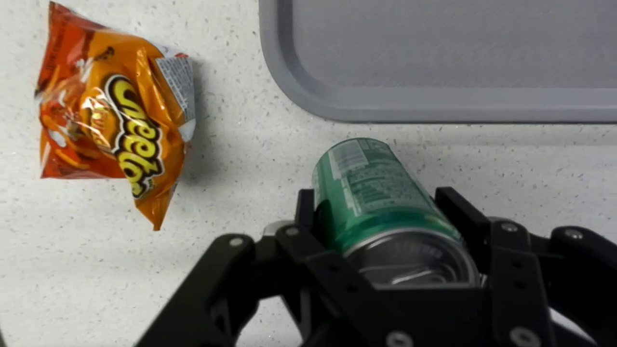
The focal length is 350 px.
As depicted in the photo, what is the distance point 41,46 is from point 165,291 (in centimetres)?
21.1

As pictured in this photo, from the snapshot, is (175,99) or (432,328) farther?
(175,99)

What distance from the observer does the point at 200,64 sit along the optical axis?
24.0 cm

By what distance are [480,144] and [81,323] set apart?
37.9 cm

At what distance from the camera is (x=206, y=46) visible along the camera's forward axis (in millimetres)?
236

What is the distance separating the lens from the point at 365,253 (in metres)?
0.122

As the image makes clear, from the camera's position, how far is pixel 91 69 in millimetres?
192

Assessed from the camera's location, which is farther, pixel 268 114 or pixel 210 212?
pixel 210 212

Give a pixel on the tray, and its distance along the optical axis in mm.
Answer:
(448,53), 243 mm

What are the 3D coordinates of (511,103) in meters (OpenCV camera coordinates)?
(0.142, -0.047, 0.250)

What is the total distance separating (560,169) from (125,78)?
32.4 centimetres

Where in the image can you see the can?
[371, 188]

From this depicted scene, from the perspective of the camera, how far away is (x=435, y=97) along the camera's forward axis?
0.250 m

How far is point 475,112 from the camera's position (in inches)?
9.61

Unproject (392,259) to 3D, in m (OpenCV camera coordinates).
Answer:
(0.029, 0.032, 0.125)

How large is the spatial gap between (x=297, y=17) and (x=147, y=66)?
98 millimetres

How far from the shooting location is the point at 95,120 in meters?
0.188

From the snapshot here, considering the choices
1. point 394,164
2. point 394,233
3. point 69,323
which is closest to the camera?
point 394,233

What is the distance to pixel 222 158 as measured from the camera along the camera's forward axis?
267 millimetres
